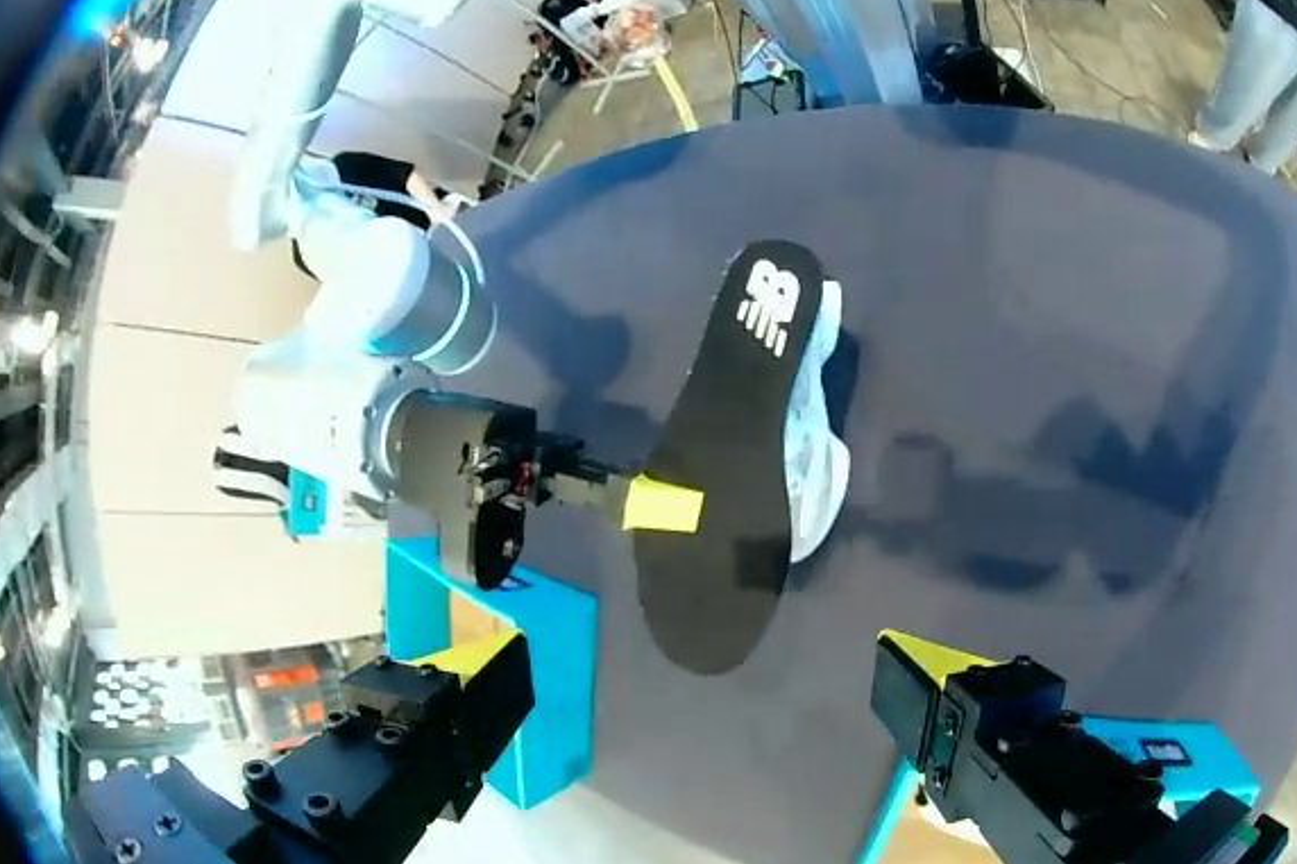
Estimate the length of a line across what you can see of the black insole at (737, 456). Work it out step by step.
Actual span ~ 6.9 cm
Endpoints: (655, 447), (783, 462)
Apparent span = sqrt((783 - 655)**2 + (462 - 447)**2) = 129 px
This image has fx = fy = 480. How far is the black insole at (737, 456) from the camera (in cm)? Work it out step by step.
Distance from the camera = focal length * actual span / apparent span = 480 * 6.9 / 129 = 25.7 cm
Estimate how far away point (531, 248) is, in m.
0.698
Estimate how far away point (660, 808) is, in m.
0.534
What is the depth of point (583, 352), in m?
0.622
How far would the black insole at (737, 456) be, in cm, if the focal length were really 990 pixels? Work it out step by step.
Distance from the camera = focal length * actual span / apparent span = 990 * 6.9 / 129 = 53.0 cm
